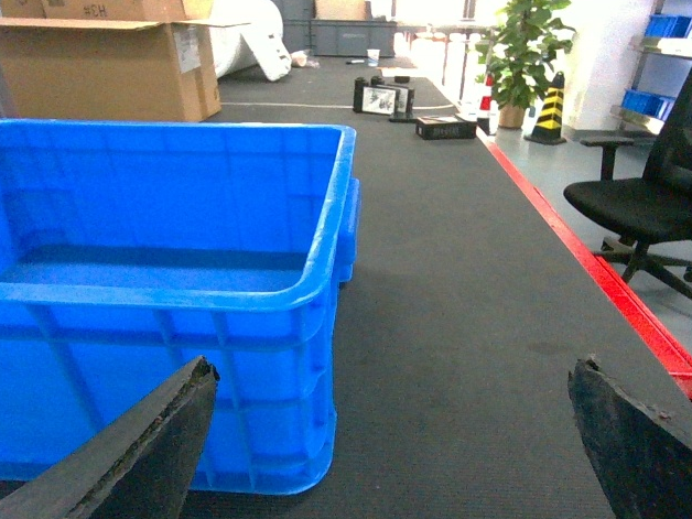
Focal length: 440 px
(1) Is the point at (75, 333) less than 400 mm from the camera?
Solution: yes
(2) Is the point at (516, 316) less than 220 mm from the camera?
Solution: no
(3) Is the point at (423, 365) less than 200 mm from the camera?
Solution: no
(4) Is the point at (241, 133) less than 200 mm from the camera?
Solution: no
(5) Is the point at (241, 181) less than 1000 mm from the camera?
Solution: yes
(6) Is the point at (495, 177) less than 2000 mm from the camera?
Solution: yes
